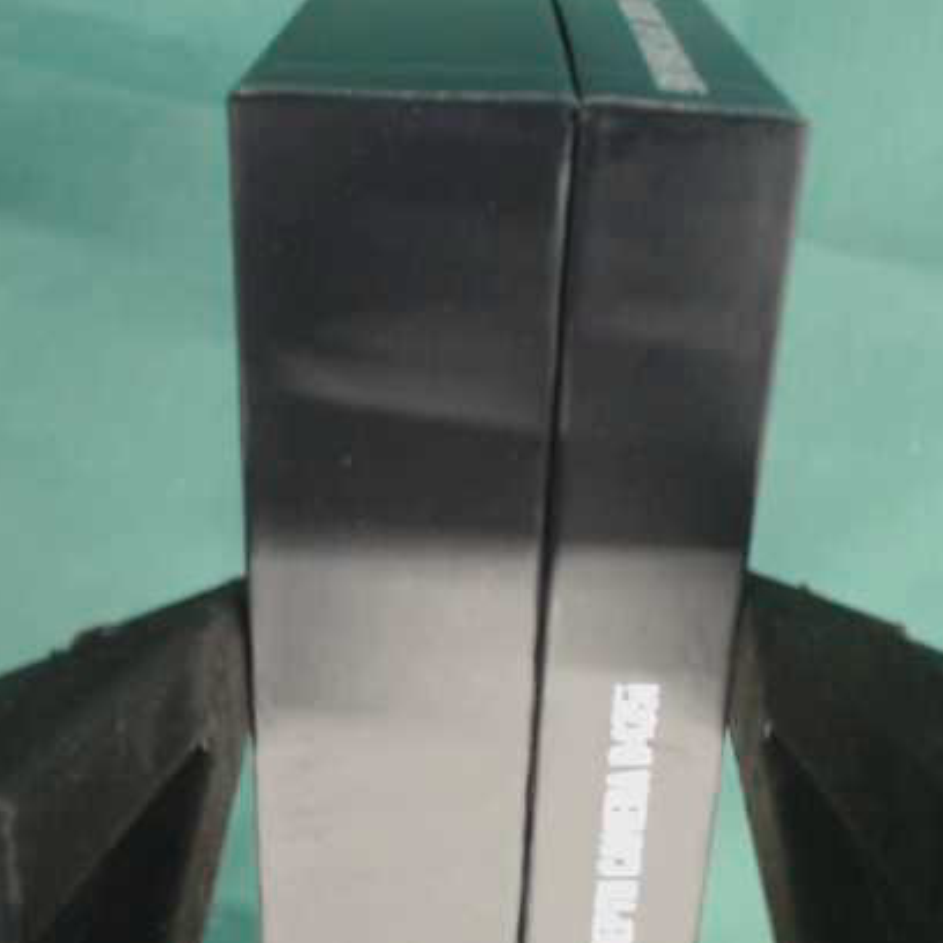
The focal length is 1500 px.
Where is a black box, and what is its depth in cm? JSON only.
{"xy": [403, 123], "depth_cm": 11.1}
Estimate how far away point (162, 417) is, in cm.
33.3
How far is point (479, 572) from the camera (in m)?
0.133
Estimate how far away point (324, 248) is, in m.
0.116
